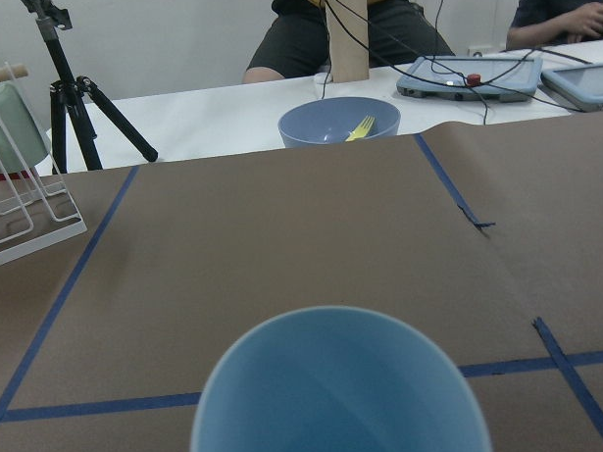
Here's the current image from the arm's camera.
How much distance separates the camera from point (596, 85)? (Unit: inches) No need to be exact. That's 36 inches.
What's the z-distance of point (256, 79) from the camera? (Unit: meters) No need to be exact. It's roughly 1.32 meters from the lens.
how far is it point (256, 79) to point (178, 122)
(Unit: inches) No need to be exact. About 14 inches, straight-line.
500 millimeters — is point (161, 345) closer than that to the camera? Yes.
